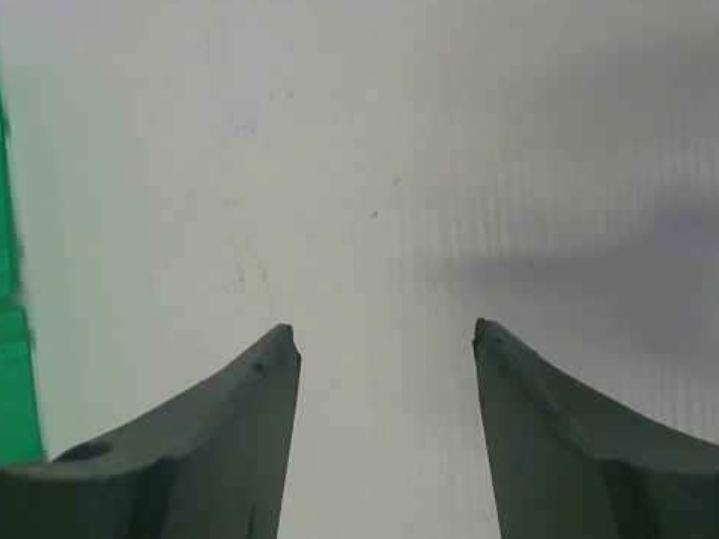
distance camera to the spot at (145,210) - 13 inches
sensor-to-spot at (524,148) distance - 7 inches
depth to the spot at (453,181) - 8 inches
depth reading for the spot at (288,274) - 10 inches
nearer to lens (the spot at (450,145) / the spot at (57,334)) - the spot at (450,145)
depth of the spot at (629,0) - 6 inches
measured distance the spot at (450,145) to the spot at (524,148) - 1 inch
